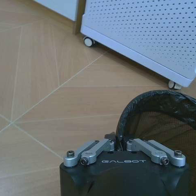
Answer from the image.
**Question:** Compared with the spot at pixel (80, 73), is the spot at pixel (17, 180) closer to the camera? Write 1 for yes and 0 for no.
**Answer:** 1

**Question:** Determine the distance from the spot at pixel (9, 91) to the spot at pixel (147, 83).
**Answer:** About 21.3 inches

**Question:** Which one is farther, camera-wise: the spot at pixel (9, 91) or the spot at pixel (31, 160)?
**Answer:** The spot at pixel (9, 91)

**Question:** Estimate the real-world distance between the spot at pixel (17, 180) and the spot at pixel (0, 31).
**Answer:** About 25.5 inches

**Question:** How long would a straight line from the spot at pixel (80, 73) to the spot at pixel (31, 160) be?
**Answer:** About 14.7 inches

